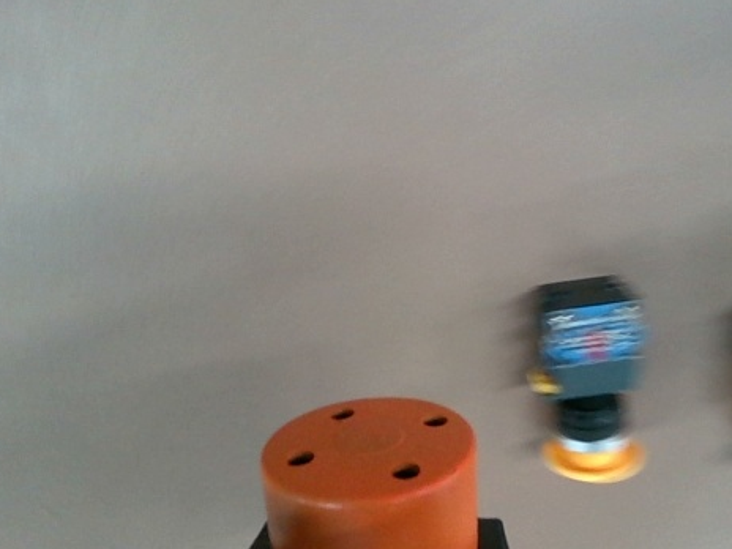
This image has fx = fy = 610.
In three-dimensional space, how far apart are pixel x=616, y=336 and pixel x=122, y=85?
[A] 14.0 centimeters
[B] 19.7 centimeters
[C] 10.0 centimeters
[B]

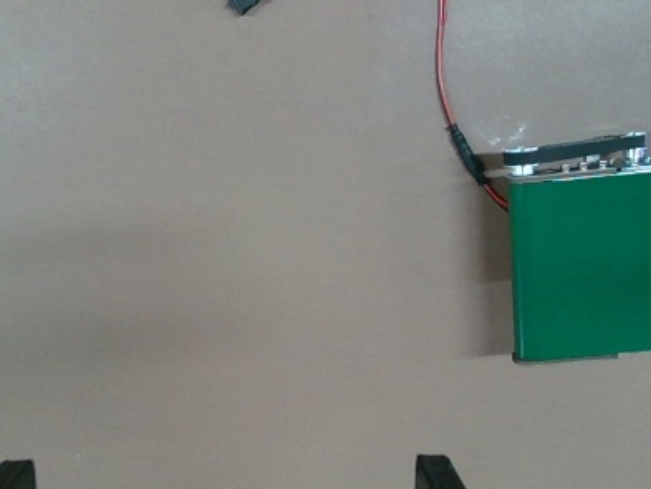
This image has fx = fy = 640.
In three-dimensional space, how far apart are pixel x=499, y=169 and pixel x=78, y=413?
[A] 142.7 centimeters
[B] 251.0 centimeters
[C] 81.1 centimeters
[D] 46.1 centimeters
[D]

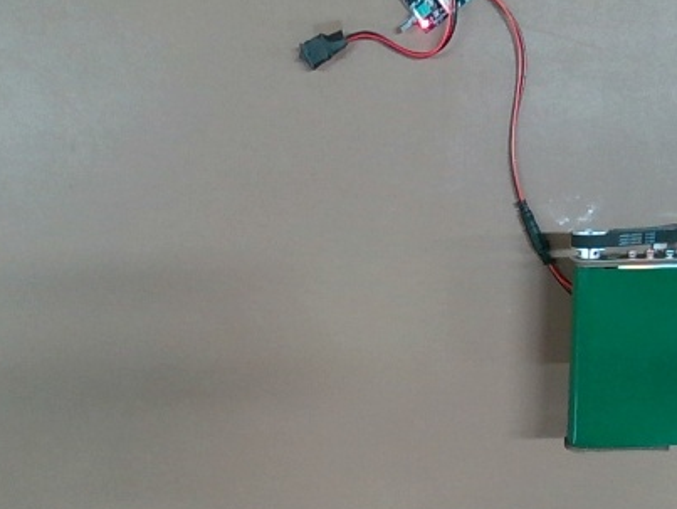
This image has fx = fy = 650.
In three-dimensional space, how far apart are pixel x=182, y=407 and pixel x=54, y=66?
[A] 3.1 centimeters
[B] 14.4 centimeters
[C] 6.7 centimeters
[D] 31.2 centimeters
[D]

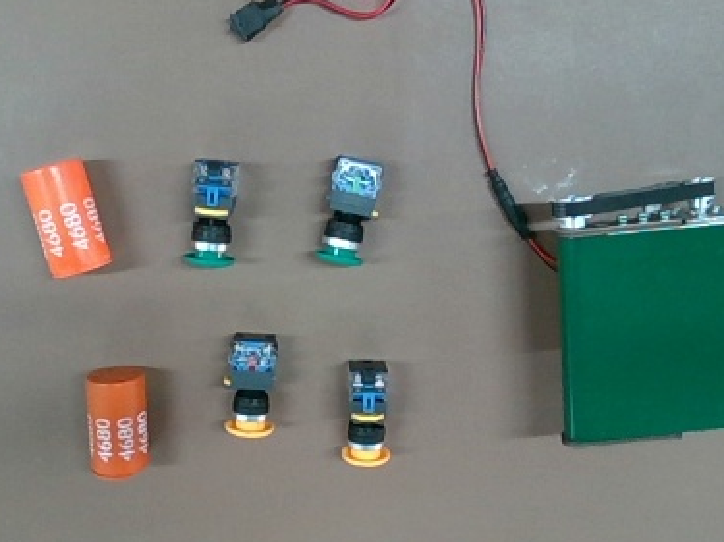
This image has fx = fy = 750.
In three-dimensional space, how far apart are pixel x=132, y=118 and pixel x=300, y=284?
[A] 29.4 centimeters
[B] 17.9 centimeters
[B]

